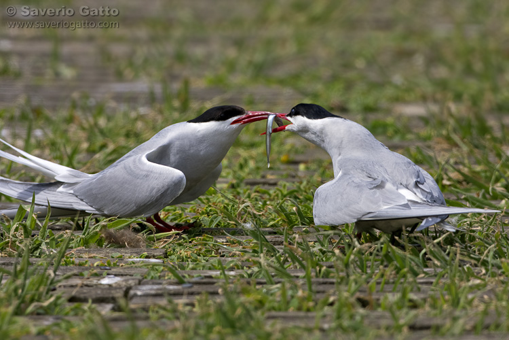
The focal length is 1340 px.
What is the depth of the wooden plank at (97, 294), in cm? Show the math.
Edges: (55, 293), (128, 290)
Physical span ≈ 25.3 cm
Span in the image = √((128 - 55)² + (293 - 290)²) = 73 px
Depth = focal length · physical span / span in the image = 1340 · 25.3 / 73 = 464.4 cm
